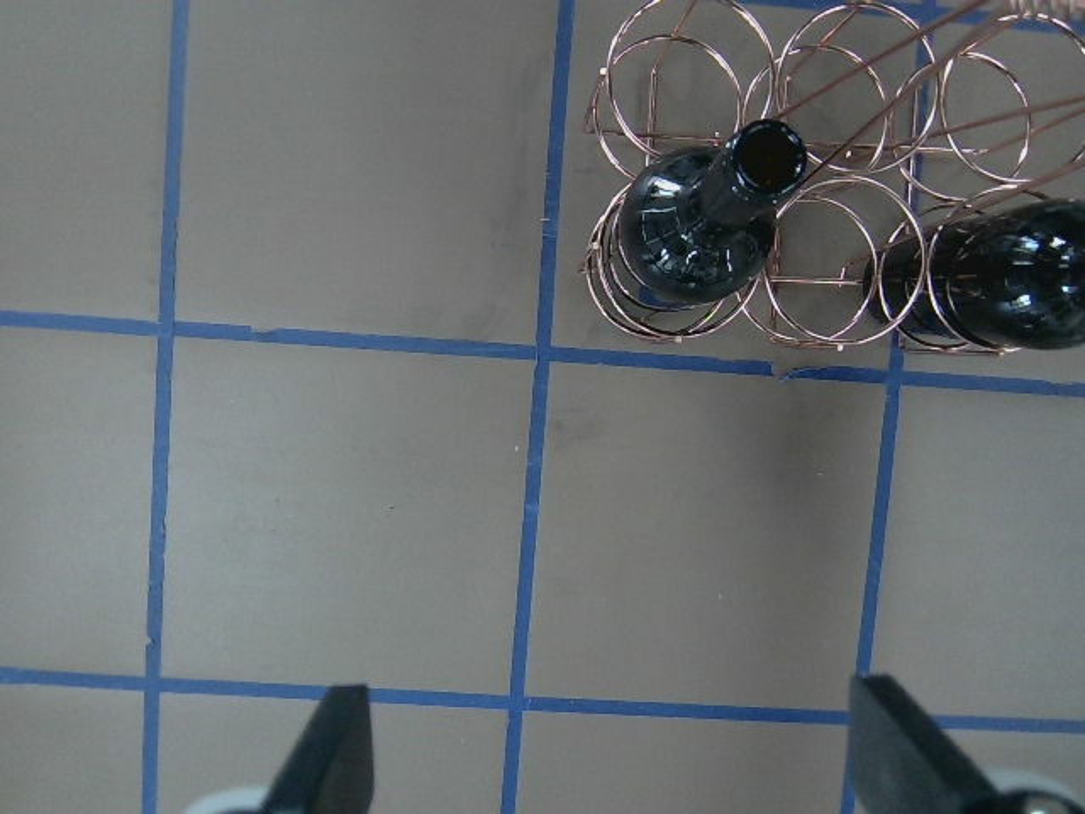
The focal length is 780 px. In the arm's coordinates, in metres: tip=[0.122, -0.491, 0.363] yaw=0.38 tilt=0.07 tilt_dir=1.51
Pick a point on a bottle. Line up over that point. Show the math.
Bottle: pixel (699, 211)
Where the gripper would land: (549, 479)
Gap right in the picture: about 0.058 m
Gap up in the picture: about 0.135 m
Picture right, in the arm's axes = (cos(yaw), sin(yaw)) = (cos(0.38), sin(0.38)) = (0.929, 0.371)
Picture up, in the arm's axes = (-sin(yaw), cos(yaw)) = (-0.371, 0.929)
Move = gap right * picture right + gap up * picture up = 0.058 * (0.929, 0.371) + 0.135 * (-0.371, 0.929) = (0.004, 0.147) m
New position = tip + move = (0.122, -0.491) + (0.004, 0.147) = (0.126, -0.344) m
Distance to move = sqrt(0.004^2 + 0.147^2) = 0.147 m
Lined up before the move (within 0.02 m)? 0.147 >= 0.02, so no
